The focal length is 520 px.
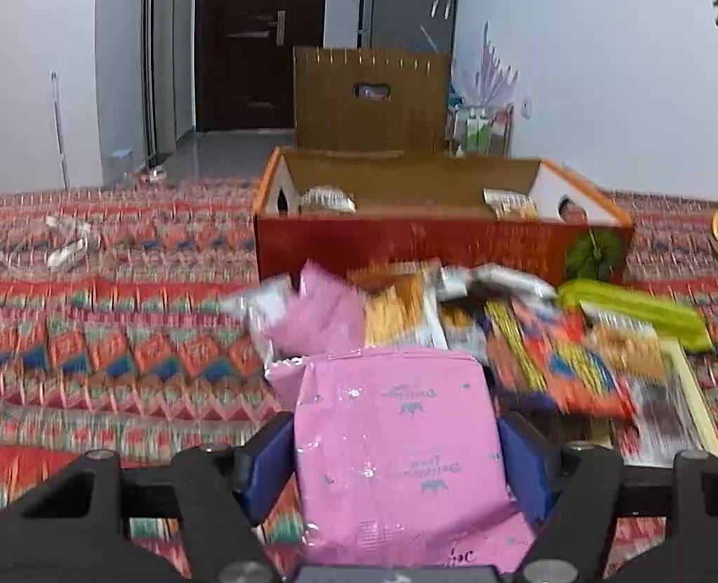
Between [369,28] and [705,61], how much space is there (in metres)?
2.281

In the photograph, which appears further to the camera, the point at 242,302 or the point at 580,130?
the point at 580,130

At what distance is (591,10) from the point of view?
1335mm

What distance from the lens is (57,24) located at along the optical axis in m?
2.147

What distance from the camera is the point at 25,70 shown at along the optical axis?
7.302 ft

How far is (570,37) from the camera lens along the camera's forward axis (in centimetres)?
148.8

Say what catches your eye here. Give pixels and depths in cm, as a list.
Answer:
- pink snack packet (397,445): 12.5 cm
- open red cardboard box (439,241): 40.8 cm

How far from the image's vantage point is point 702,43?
34.52 inches

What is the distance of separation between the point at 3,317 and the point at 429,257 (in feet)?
1.210

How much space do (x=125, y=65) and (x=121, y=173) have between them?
68.8 cm

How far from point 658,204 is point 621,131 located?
664mm

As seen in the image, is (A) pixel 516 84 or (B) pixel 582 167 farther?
(A) pixel 516 84

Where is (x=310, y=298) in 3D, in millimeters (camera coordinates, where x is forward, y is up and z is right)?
(346, -5, -32)

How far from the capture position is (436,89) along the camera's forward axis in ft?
4.047

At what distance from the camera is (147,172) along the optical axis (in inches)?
119.05

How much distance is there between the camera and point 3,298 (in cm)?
40.1

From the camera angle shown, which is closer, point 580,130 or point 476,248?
point 476,248

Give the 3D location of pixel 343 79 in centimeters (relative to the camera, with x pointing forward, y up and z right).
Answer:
(121.3, 52.0, -4.5)
